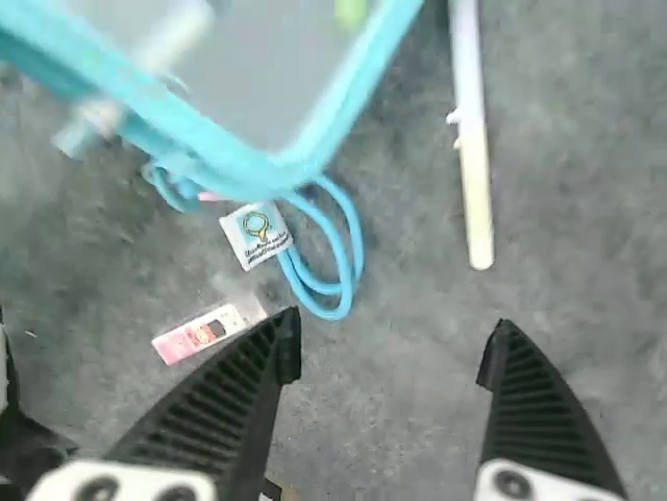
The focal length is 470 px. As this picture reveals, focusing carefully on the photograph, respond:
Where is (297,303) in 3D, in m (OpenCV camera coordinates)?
(-0.024, 0.028, 0.248)

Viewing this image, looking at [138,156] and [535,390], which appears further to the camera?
[138,156]

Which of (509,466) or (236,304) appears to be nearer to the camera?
(509,466)

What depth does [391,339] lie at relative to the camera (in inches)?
10.00

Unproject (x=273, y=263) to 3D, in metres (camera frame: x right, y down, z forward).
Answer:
(-0.036, 0.007, 0.243)

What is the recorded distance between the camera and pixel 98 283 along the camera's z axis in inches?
9.59

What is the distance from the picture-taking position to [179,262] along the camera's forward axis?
0.242 metres

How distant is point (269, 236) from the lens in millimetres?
239

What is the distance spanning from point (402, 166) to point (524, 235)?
0.240 ft

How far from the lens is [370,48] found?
16.4 cm

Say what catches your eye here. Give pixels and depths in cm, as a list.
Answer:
- white pen (469, 136): 22.4 cm

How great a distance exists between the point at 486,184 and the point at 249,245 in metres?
0.122

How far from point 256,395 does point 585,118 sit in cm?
21.3

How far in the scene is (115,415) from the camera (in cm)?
26.2

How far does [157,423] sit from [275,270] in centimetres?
15.9

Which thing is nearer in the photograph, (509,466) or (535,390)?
(509,466)

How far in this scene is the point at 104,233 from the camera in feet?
0.779

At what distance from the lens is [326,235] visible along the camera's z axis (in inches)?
9.29
